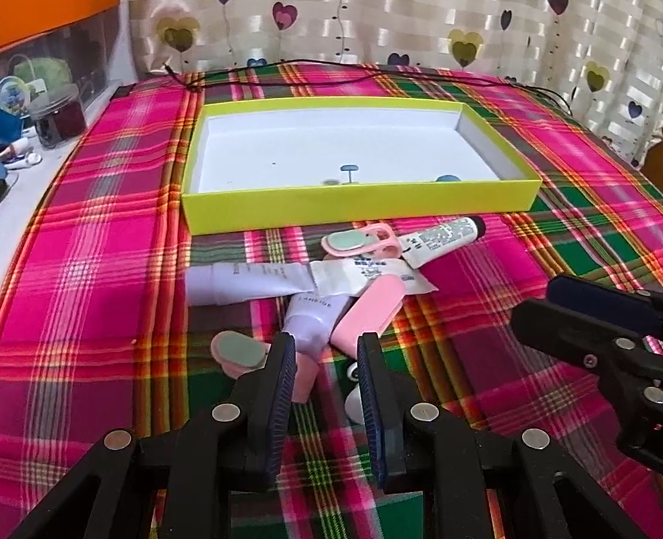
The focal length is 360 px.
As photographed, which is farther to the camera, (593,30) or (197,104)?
(593,30)

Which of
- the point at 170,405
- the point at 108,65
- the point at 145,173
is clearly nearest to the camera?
the point at 170,405

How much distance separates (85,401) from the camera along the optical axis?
0.499 ft

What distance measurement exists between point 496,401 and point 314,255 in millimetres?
143

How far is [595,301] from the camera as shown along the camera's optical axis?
0.423 ft

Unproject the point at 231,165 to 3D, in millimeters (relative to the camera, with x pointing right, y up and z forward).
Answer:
(-86, 88, 293)

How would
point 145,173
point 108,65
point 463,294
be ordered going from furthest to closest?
1. point 108,65
2. point 145,173
3. point 463,294

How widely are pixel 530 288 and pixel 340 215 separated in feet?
0.48

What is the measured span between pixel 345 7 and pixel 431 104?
281 millimetres

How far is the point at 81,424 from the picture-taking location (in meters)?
0.14

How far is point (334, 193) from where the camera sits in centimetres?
23.5

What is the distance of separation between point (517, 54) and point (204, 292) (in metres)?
0.77

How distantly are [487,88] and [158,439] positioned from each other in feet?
2.15

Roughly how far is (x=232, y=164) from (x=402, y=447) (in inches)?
10.81

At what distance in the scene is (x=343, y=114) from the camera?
1.135ft

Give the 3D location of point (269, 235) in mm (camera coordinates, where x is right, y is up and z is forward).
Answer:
(-42, 23, 245)

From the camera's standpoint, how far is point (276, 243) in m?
0.24

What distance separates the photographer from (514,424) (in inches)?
6.37

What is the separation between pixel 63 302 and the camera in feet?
0.62

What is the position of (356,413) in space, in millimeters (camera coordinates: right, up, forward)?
(11, -65, 154)

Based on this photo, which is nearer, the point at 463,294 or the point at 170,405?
the point at 170,405

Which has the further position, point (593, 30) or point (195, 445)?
point (593, 30)

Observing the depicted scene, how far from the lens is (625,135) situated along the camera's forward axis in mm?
716
